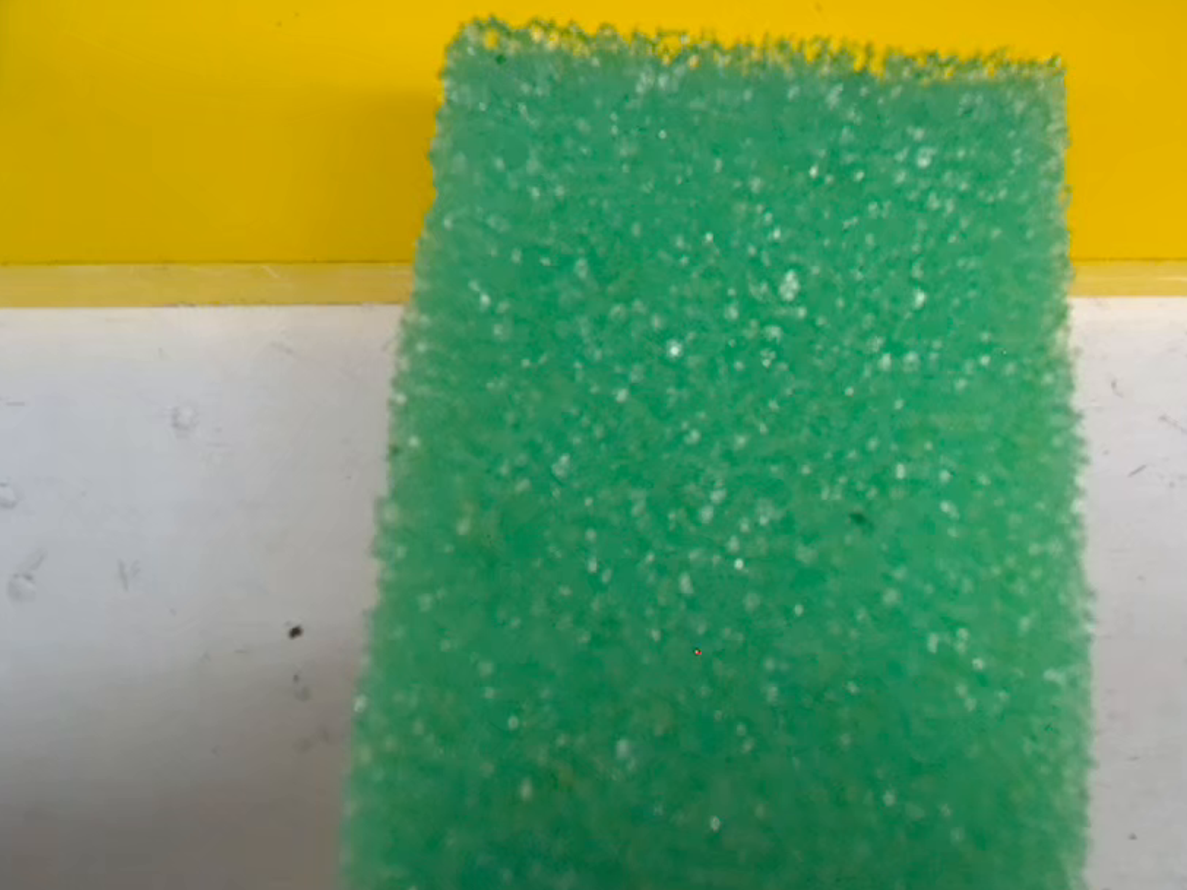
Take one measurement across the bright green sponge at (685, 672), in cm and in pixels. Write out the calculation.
Physical size ≈ 6.4 cm
Edges: (366, 668), (1089, 678)
Size in pixels = √((1089 - 366)² + (678 - 668)²) = 723 px
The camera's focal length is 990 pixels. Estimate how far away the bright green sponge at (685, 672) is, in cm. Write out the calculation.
Depth = focal length × physical size / size in pixels = 990 × 6.4 / 723 = 8.8 cm
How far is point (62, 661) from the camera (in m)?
0.145
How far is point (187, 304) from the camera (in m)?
0.170
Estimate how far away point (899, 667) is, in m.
0.087
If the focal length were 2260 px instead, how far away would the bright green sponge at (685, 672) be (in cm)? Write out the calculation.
Depth = focal length × physical size / size in pixels = 2260 × 6.4 / 723 = 20.0 cm
